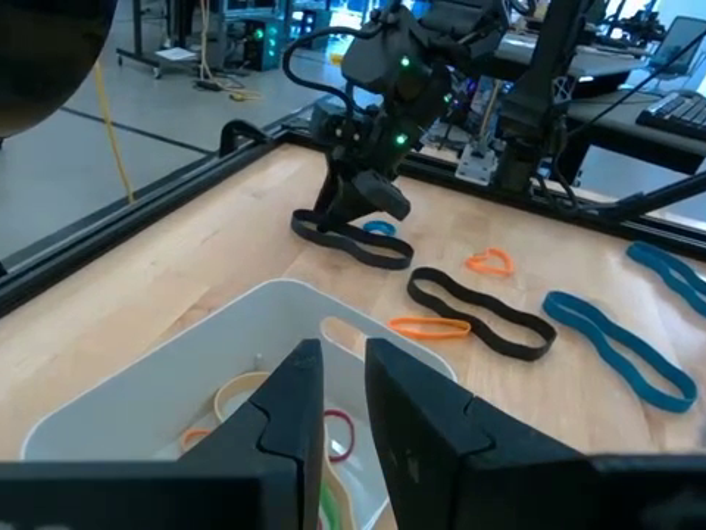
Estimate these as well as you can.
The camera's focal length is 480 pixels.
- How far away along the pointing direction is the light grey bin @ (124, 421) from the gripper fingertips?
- 11.3 centimetres
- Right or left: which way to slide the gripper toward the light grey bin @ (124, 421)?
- left
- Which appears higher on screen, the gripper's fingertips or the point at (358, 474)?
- the gripper's fingertips
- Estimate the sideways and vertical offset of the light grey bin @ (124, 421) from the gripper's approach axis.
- left: 10.2 centimetres, then down: 10.7 centimetres
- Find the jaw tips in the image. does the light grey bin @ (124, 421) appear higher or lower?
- lower
